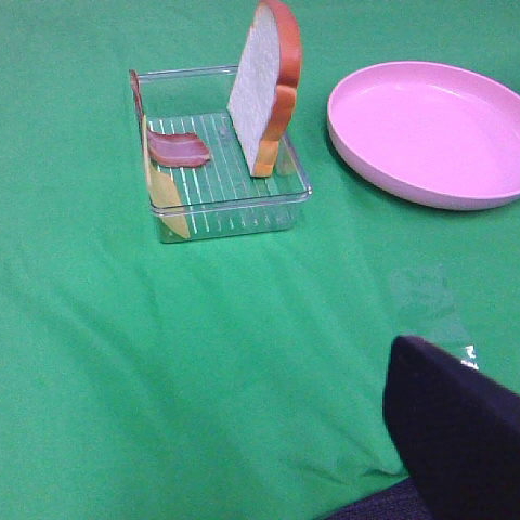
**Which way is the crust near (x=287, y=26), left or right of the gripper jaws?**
right

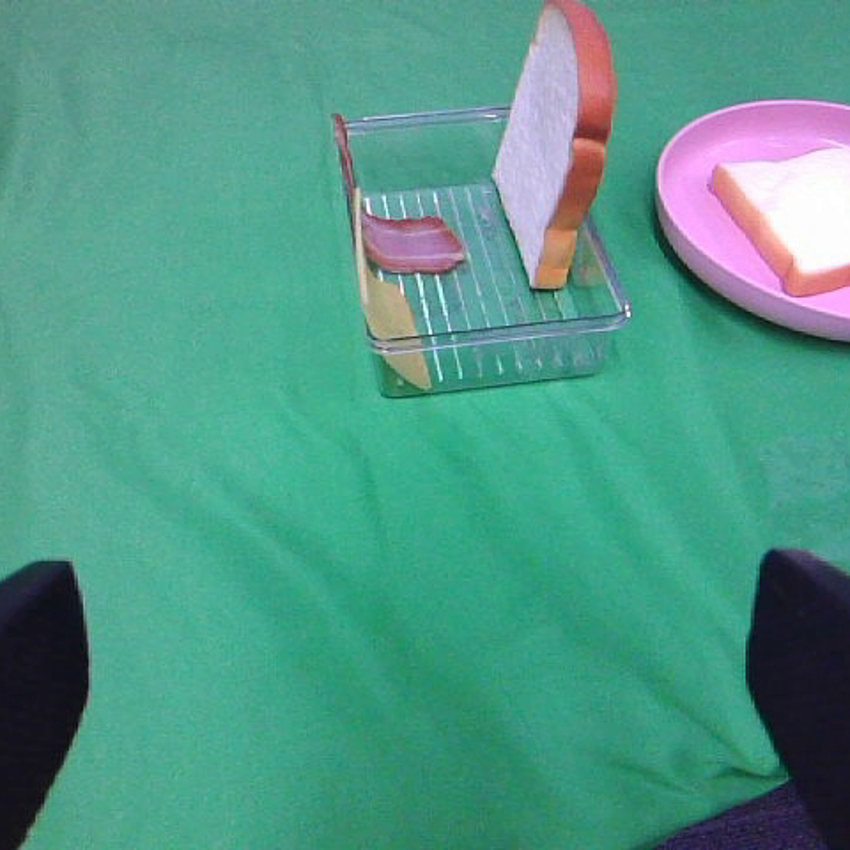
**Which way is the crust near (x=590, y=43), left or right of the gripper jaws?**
right

